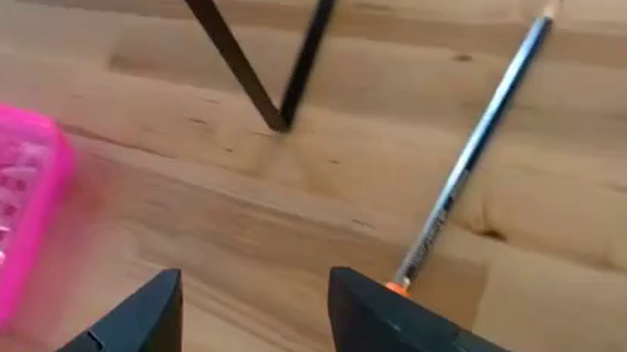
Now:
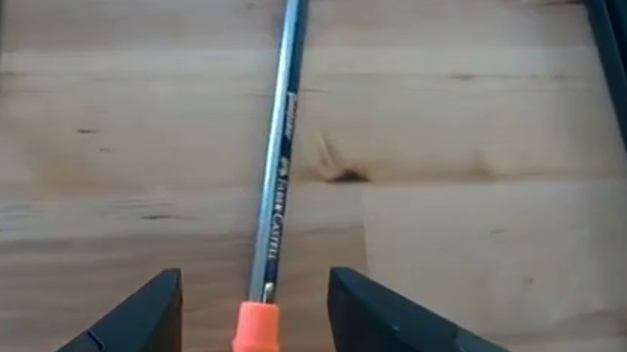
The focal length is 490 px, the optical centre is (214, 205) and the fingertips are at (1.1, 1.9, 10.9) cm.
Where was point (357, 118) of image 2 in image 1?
[513, 197]
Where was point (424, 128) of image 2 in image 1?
[567, 217]
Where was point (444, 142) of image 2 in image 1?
[580, 231]
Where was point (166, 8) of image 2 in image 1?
[407, 96]
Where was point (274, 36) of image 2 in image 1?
[473, 128]
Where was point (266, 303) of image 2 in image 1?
[401, 289]
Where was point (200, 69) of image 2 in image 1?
[415, 140]
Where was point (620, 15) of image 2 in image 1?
out of view
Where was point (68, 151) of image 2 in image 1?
[321, 171]
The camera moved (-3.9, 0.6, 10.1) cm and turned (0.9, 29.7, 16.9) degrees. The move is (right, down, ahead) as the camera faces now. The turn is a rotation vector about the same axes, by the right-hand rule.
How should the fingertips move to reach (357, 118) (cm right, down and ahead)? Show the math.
Match in image 1: (513, 197)
Lens distortion: small
With the camera's turn undone = (513, 197) rotated by (-0.9, -29.7, -16.9) degrees = (220, 166)
Shift in x = 220 - 357 = -137 px
Pixels from centre = 220 - 214 = 6 px
Depth = (focal length * move right - pixels from centre * move ahead) / shift = (490 * (-3.9) - 6 * 10.1) / (-137) = (-1911 - 60.6) / (-137) = -1971.6 / (-137) = 14.4 cm
Right of the camera = (x - centre x) * depth / focal length = (357 - 214) * 14.4 / 490 = 4.2 cm
Down from the camera = (y - centre y) * depth / focal length = (118 - 205) * 14.4 / 490 = -2.6 cm
Offset = (right, down, depth) - fingertips = (4.2, -2.6, 14.4) - (1.1, 1.9, 10.9) = (3.1, -4.5, 3.5) cm
If I closed now, would that point be between the fingertips? no
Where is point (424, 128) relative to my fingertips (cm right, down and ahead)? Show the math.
Match in image 1: (567, 217)
Lens distortion: small
With the camera's turn undone = (567, 217) rotated by (-0.9, -29.7, -16.9) degrees = (261, 171)
Shift in x = 261 - 424 = -163 px
Pixels from centre = 261 - 214 = 47 px
Depth = (focal length * move right - pixels from centre * move ahead) / shift = (490 * (-3.9) - 47 * 10.1) / (-163) = (-1911 - 474.7) / (-163) = -2385.7 / (-163) = 14.6 cm
Right of the camera = (x - centre x) * depth / focal length = (424 - 214) * 14.6 / 490 = 6.3 cm
Down from the camera = (y - centre y) * depth / focal length = (128 - 205) * 14.6 / 490 = -2.3 cm
Offset = (right, down, depth) - fingertips = (6.3, -2.3, 14.6) - (1.1, 1.9, 10.9) = (5.2, -4.2, 3.7) cm
If I closed now, would that point be between the fingertips? no
